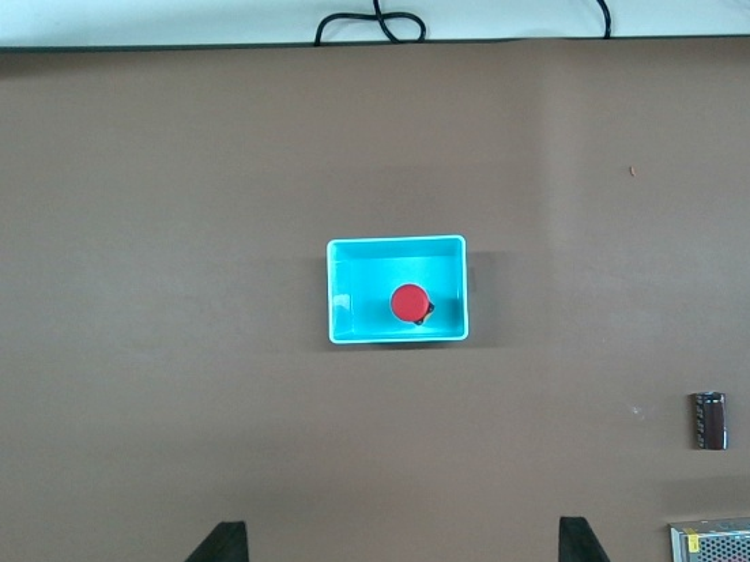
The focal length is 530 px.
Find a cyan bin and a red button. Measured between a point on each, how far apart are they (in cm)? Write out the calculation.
Cyan bin: at (358, 293), depth ≈ 61.6 cm
Red button: at (409, 302), depth ≈ 53.6 cm
Offset in the image plane ≈ 6.5 cm
Depth offset = 61.6 − 53.6 = 8.0 cm
Straight-line distance = √(offset in the image plane² + depth offset²) = √(6.5² + 8.0²) = 10.3 cm
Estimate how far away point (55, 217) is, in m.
0.635
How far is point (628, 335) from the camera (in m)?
0.601
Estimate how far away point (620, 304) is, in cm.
60.2
